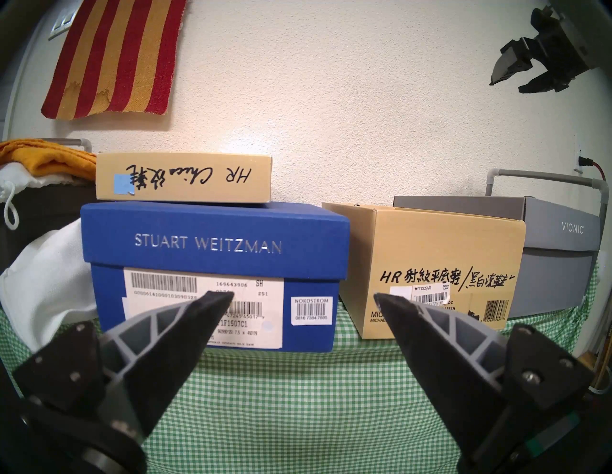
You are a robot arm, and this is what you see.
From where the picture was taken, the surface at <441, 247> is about 7 inches away.
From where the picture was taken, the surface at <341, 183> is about 19 inches away.
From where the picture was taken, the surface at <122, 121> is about 17 inches away.
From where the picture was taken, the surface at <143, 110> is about 16 inches away.
